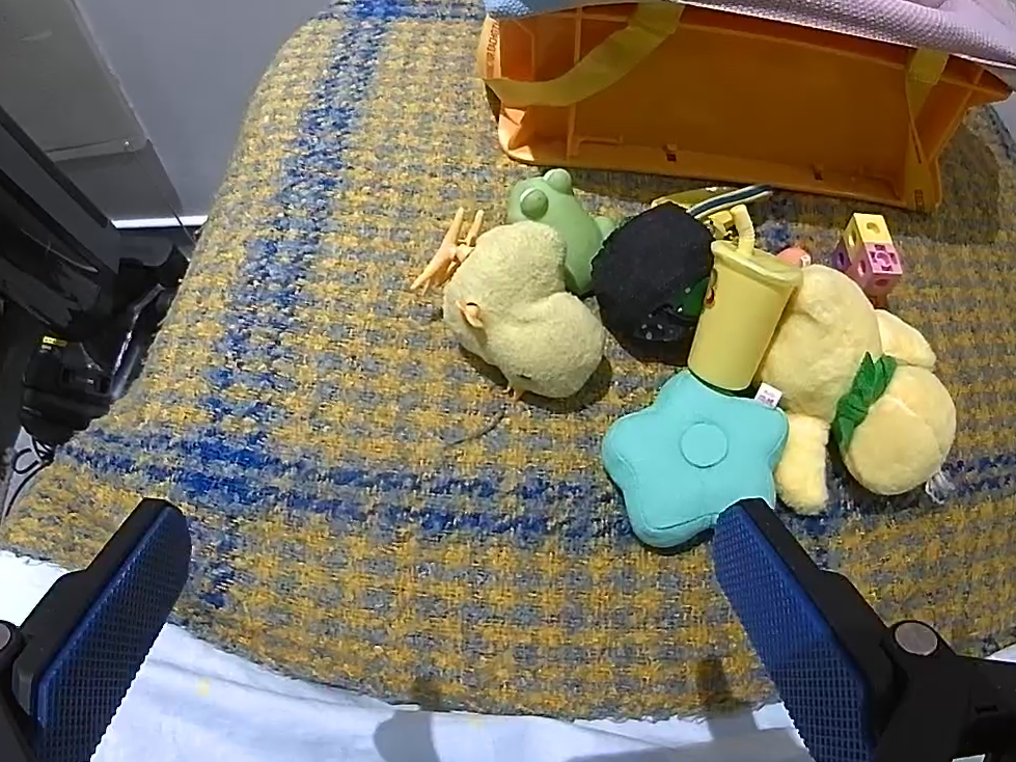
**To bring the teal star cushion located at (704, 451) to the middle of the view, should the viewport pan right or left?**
right

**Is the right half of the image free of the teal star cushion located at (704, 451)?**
no

